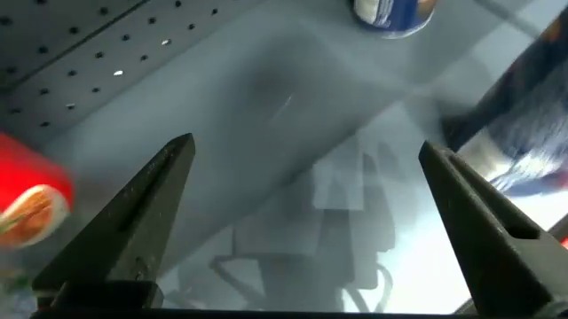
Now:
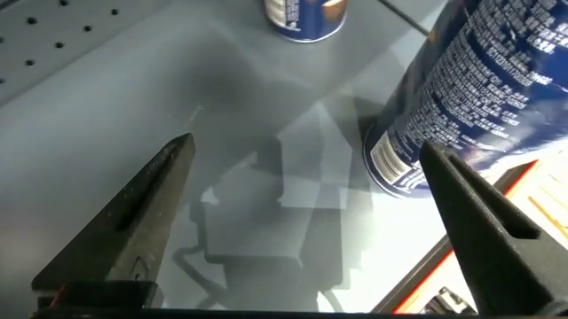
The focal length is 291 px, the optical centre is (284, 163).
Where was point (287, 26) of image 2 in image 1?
[376, 22]
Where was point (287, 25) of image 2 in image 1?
[375, 21]
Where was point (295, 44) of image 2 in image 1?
[381, 41]
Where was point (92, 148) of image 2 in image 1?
hidden
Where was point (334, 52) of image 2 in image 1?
[421, 48]
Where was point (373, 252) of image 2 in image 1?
hidden
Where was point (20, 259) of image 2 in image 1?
hidden
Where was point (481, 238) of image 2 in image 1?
on the gripper
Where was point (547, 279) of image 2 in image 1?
on the gripper
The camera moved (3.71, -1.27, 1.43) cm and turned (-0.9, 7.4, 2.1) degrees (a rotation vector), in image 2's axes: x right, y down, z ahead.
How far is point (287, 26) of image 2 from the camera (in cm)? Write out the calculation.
In image 1: (376, 22)
Lens distortion: small
Without the rotation = (376, 22) rotated by (0.9, -7.4, -2.1) degrees = (331, 18)
Disparity in x = 331 - 287 = 44 px
Pixels from centre = 331 - 284 = 47 px
Depth = (focal length × move right - pixels from centre × move ahead) / disparity = (291 × 3.71 - 47 × 1.43) / 44 = (1079.61 - 67.21) / 44 = 1012.4 / 44 = 23.0 cm
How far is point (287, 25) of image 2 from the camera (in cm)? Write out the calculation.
In image 1: (375, 21)
Lens distortion: small
Without the rotation = (375, 21) rotated by (0.9, -7.4, -2.1) degrees = (331, 17)
Disparity in x = 331 - 287 = 44 px
Pixels from centre = 331 - 284 = 47 px
Depth = (focal length × move right - pixels from centre × move ahead) / disparity = (291 × 3.71 - 47 × 1.43) / 44 = (1079.61 - 67.21) / 44 = 1012.4 / 44 = 23.0 cm
